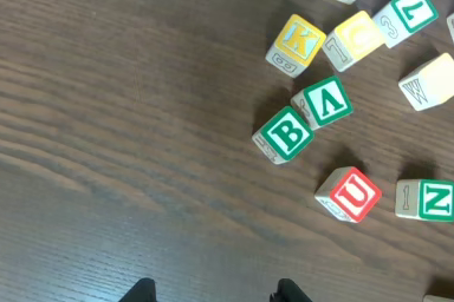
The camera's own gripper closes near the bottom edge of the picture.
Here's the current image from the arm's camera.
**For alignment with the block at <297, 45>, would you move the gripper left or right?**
right

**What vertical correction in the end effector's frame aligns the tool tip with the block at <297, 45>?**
0.028 m up

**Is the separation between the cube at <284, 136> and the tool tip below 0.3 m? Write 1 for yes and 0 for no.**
1

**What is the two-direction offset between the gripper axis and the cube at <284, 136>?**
0.052 m right, 0.030 m down

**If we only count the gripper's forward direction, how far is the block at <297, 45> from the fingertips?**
roughly 0.219 m

